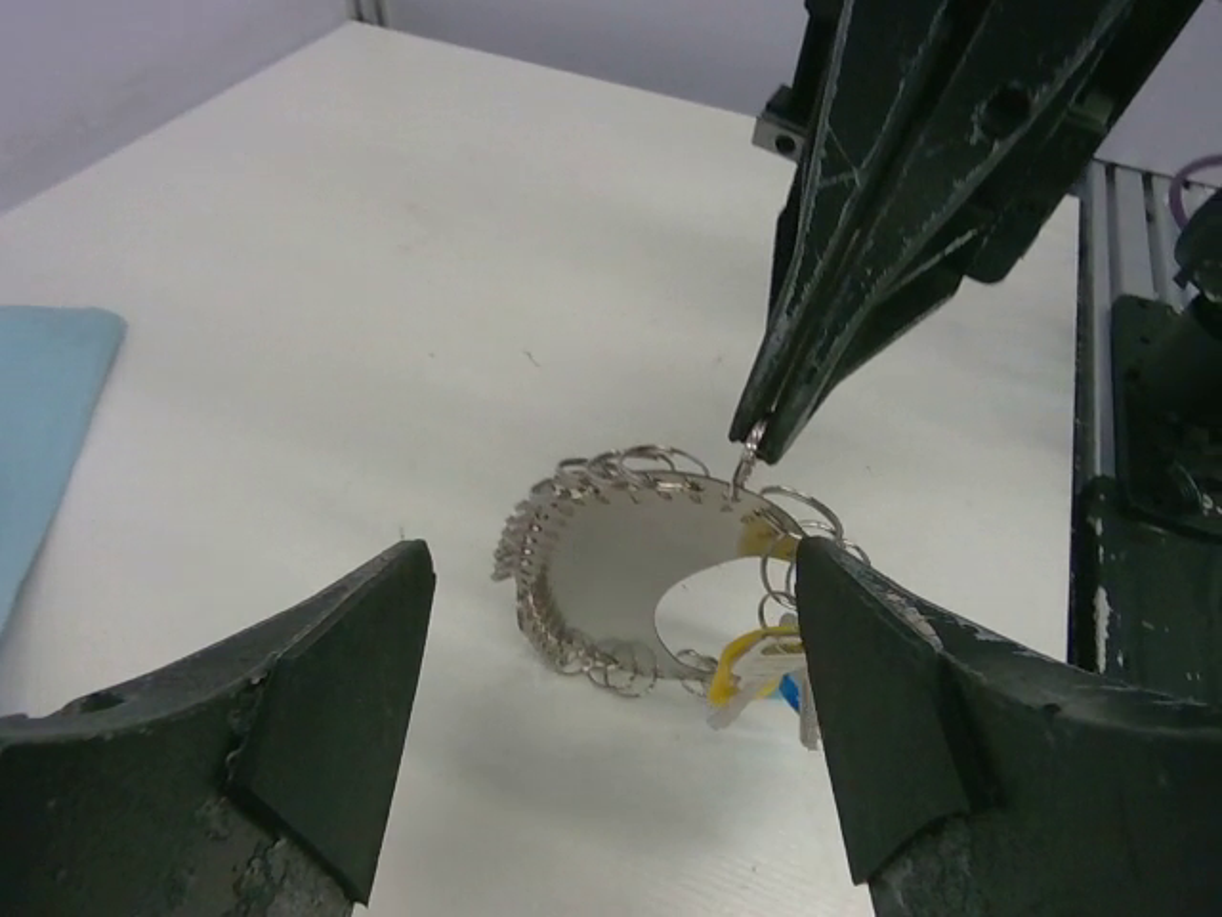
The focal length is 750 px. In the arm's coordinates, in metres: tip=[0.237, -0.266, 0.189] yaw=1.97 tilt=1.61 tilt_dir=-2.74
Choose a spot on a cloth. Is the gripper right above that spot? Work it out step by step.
Cloth: pixel (39, 440)
Where the gripper would land: (610, 815)
Offset right in the image ≈ -0.284 m
Offset up in the image ≈ 0.165 m
Image right, in the arm's axes = (cos(yaw), sin(yaw)) = (cos(1.97), sin(1.97)) = (-0.389, 0.921)
Image up, in the arm's axes = (-sin(yaw), cos(yaw)) = (-0.921, -0.389)
Move = offset right × image right + offset up × image up = -0.284 × (-0.389, 0.921) + 0.165 × (-0.921, -0.389) = (-0.041, -0.326) m
New position = tip + move = (0.237, -0.266) + (-0.041, -0.326) = (0.196, -0.592) m
Length of the move = √((-0.041)² + (-0.326)²) = 0.329 m
Lined up (within 0.02 m)? 0.329 ≥ 0.02, so no
